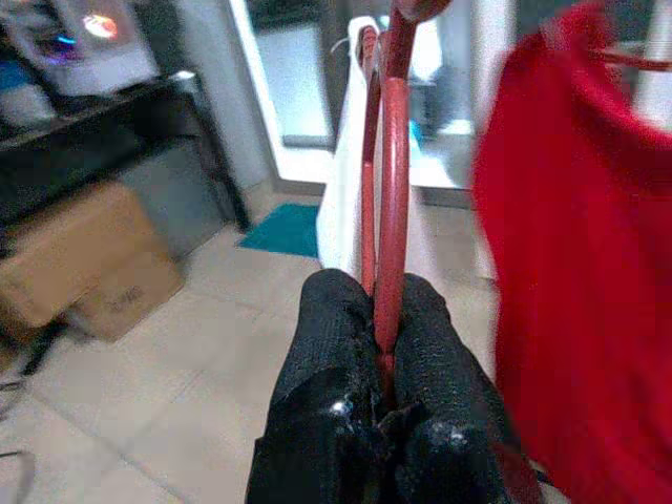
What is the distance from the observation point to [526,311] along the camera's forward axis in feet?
1.69

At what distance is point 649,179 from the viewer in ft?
1.01

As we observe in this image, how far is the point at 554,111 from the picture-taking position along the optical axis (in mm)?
388

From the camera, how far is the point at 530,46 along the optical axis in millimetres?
408

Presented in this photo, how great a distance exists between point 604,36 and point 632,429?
0.37 m

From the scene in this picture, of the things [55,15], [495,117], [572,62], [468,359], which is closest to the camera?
[468,359]

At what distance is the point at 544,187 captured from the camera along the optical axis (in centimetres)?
42.6

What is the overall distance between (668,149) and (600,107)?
66mm

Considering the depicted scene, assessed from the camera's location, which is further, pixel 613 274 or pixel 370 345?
pixel 613 274

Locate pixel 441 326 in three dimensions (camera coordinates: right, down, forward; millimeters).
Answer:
(19, 14, 75)

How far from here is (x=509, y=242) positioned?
50.5 centimetres

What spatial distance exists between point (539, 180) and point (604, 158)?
85 mm

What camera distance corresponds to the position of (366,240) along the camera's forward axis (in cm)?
12.7

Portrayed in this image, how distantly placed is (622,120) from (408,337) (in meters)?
0.33

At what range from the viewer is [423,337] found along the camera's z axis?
7.1 cm

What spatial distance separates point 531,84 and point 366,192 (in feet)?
1.18

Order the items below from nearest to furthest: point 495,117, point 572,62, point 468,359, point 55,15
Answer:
point 468,359
point 572,62
point 495,117
point 55,15

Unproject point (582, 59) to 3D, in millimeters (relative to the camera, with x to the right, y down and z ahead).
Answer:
(206, -157, 352)

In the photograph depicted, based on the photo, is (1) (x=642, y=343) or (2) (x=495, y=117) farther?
(2) (x=495, y=117)

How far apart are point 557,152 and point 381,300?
0.39 metres

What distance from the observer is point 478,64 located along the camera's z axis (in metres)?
0.92

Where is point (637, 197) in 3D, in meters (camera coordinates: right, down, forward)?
(0.233, -0.038, 0.325)

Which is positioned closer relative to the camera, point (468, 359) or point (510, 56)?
point (468, 359)
